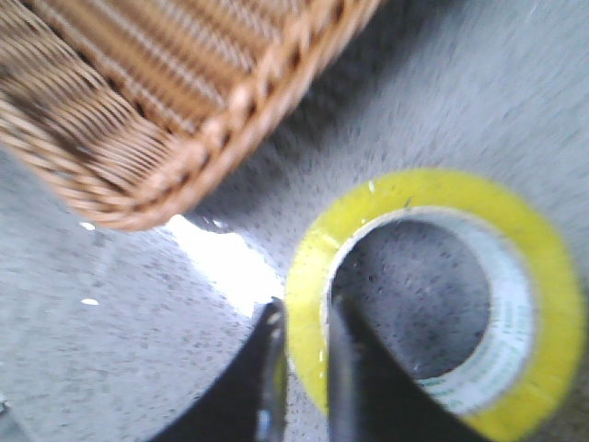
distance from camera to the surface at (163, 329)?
Approximately 0.235 m
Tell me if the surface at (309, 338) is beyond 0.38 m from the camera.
Nope
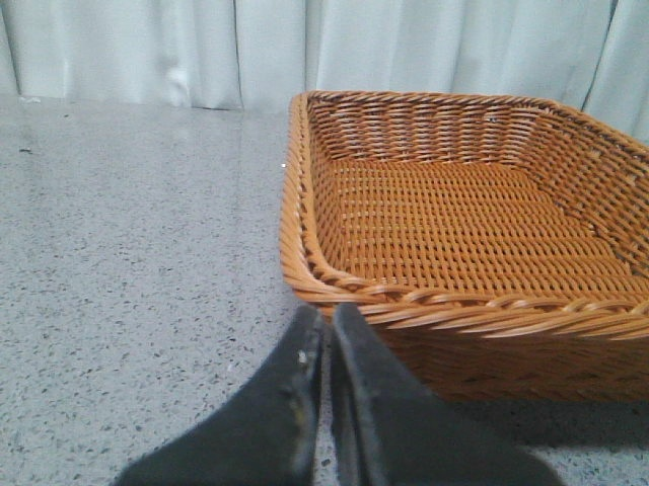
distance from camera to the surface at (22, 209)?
Approximately 0.342 m
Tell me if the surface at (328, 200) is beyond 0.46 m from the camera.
Nope
